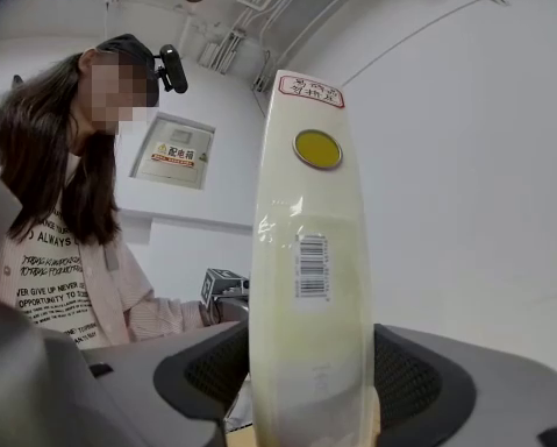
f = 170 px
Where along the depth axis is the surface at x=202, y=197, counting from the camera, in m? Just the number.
1.096
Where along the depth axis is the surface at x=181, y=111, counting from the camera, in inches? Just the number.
44.0
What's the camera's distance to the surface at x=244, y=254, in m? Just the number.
1.159
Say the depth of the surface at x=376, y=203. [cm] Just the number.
56.9
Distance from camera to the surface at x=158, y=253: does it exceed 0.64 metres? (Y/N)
Y
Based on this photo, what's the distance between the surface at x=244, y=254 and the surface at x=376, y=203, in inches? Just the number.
34.2
